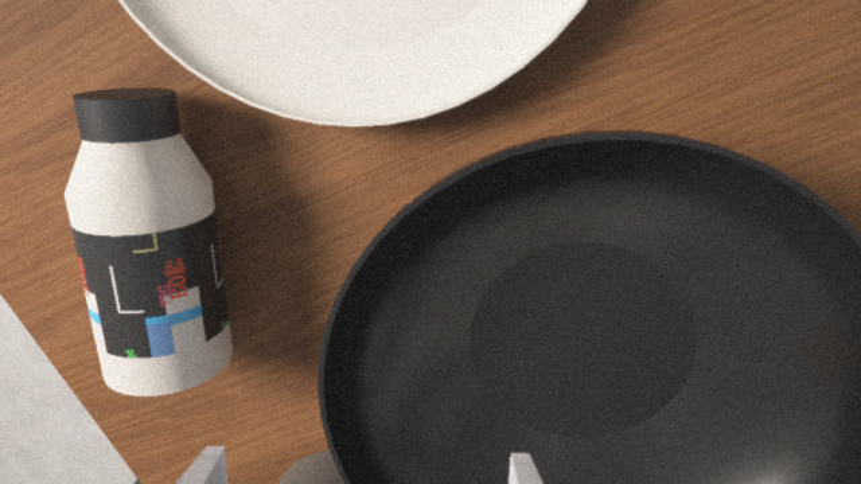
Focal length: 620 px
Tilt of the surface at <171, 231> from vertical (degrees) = 41
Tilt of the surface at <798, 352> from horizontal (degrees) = 36
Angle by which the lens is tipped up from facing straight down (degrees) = 22
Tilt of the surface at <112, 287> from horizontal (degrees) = 3
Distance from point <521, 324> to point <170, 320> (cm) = 12.4
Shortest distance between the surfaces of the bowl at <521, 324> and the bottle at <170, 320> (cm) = 4.4
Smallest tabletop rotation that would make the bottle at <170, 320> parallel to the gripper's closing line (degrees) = 89
